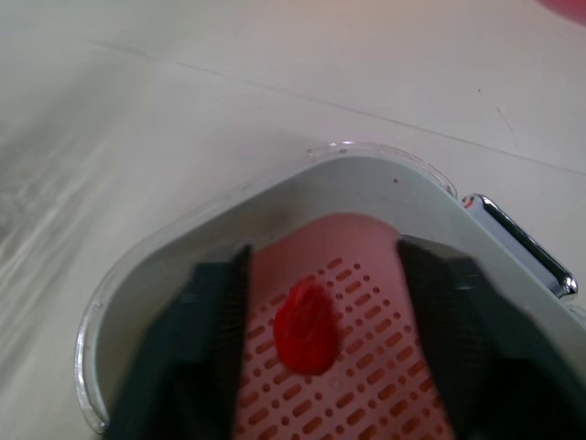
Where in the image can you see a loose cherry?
(306,326)

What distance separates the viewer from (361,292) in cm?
16.6

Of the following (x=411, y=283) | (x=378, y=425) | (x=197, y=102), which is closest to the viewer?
(x=411, y=283)

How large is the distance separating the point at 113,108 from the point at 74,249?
11.3 centimetres

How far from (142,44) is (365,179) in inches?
9.98

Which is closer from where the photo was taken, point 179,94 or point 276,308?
point 276,308

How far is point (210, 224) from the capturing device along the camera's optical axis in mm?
132

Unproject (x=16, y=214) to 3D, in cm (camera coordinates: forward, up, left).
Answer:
(21.7, 0.4, 16.9)

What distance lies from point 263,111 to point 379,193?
0.14 metres

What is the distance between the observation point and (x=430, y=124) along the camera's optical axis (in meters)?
0.25

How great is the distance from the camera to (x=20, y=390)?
169mm

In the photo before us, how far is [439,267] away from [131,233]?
0.18 m

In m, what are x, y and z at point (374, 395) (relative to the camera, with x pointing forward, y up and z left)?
(0.149, -0.074, -0.034)

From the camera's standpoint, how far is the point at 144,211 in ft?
0.72

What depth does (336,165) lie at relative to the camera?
142mm

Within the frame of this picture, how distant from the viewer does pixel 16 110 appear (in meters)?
0.26

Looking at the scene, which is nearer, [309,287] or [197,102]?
[309,287]

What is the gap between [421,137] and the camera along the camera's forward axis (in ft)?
0.81
